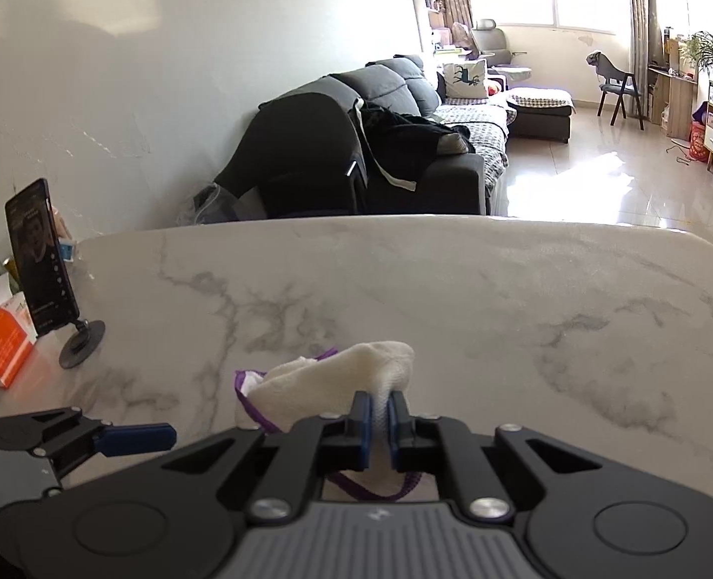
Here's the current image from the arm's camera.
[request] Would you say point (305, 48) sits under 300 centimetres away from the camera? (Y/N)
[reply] Y
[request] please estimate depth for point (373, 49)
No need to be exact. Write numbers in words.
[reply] two hundred twenty-one centimetres
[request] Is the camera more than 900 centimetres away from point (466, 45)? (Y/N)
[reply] N
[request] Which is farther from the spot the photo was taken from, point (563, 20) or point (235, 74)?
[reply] point (563, 20)
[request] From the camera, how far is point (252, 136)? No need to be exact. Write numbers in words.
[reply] one hundred nine centimetres
